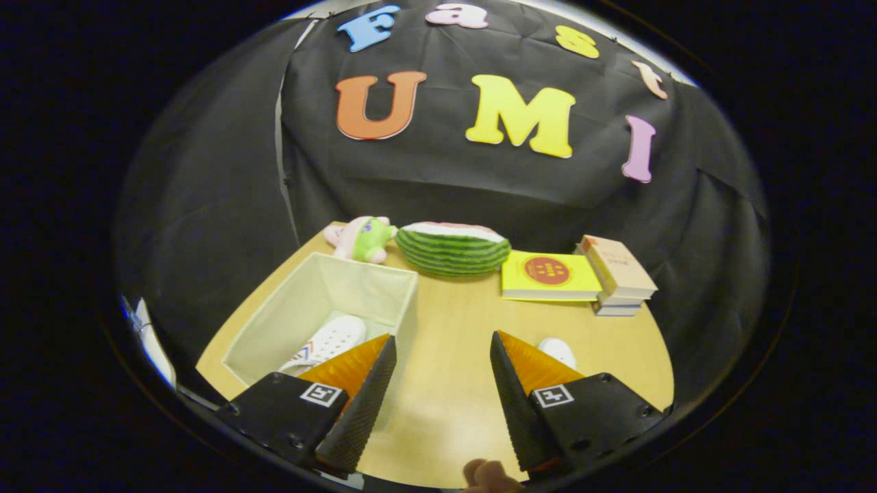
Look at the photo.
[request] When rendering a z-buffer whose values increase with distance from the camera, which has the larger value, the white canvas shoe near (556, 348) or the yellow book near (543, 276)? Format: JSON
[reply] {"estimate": "the yellow book"}
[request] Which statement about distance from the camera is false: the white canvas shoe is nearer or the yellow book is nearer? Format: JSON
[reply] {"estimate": "the yellow book is nearer"}
